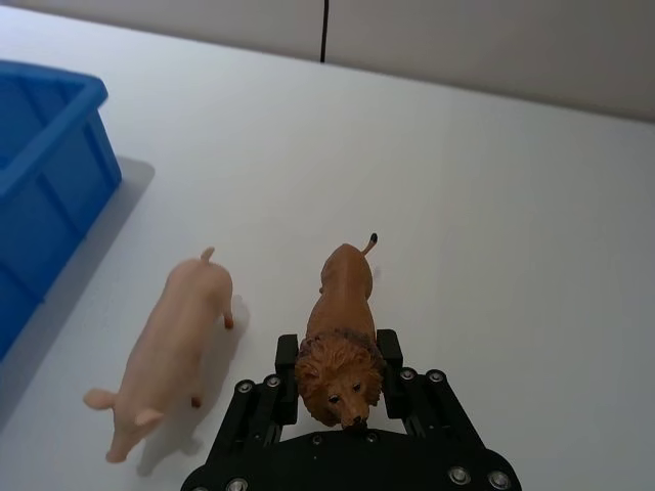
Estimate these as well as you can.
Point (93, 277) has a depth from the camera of 0.24 m.
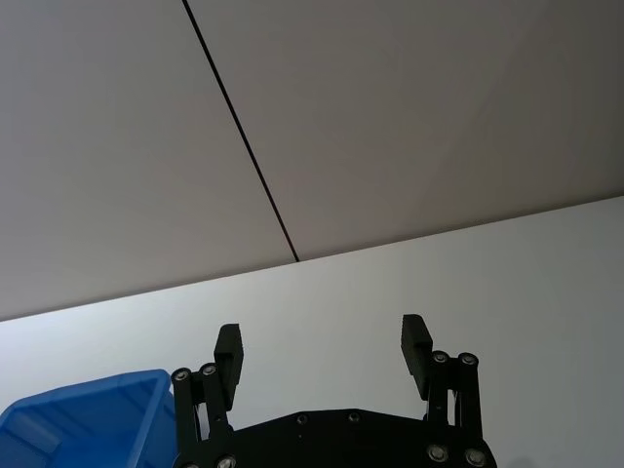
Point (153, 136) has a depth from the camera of 0.44 m.
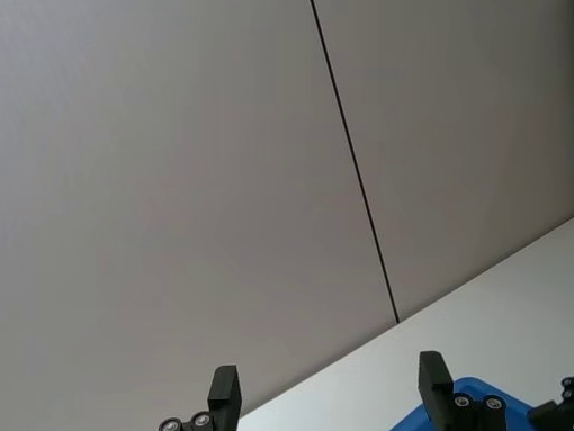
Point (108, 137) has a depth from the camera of 0.43 m.
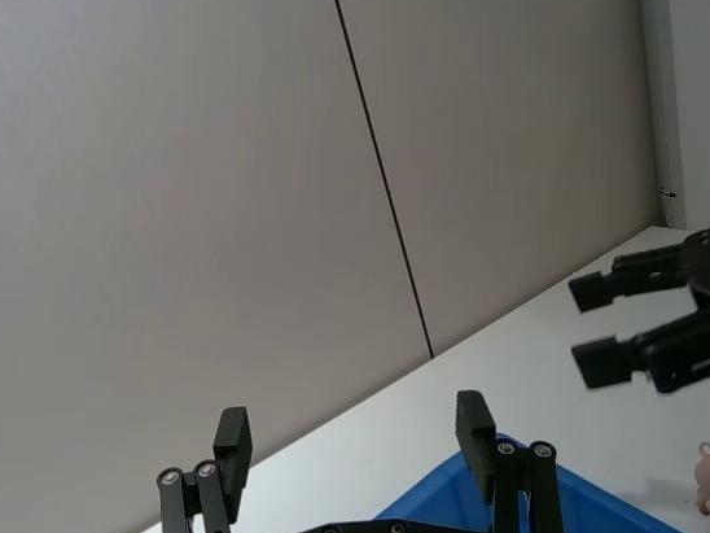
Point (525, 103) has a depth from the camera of 0.62 m.
